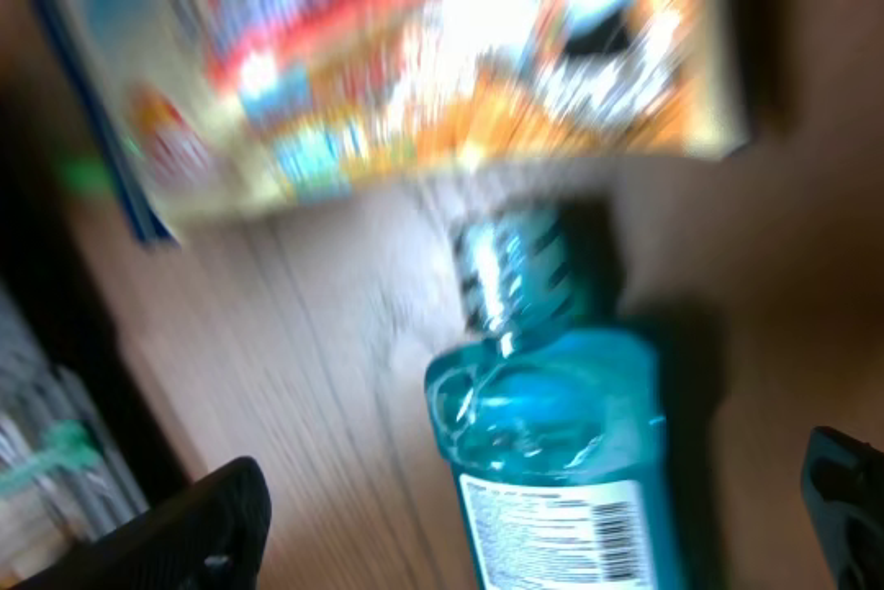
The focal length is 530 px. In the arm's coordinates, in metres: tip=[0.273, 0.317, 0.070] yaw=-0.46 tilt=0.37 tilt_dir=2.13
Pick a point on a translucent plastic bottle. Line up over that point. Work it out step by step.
Translucent plastic bottle: pixel (542, 392)
Spot straight below the gripper: (579, 378)
Gap right in the image ~ -0.010 m
Gap up in the image ~ -0.005 m
Image right, in the arm's axes = (cos(yaw), sin(yaw)) = (cos(-0.46), sin(-0.46)) = (0.896, -0.444)
Image up, in the arm's axes = (-sin(yaw), cos(yaw)) = (0.444, 0.896)
Move = gap right * image right + gap up * image up = -0.010 * (0.896, -0.444) + (-0.005) * (0.444, 0.896) = (-0.011, 0.000) m
New position = tip + move = (0.273, 0.317) + (-0.011, 0.000) = (0.262, 0.317) m
Distance to move = sqrt((-0.011)**2 + 0.000**2) = 0.011 m
Lined up before the move (within 0.02 m)? 0.011 < 0.02, so yes
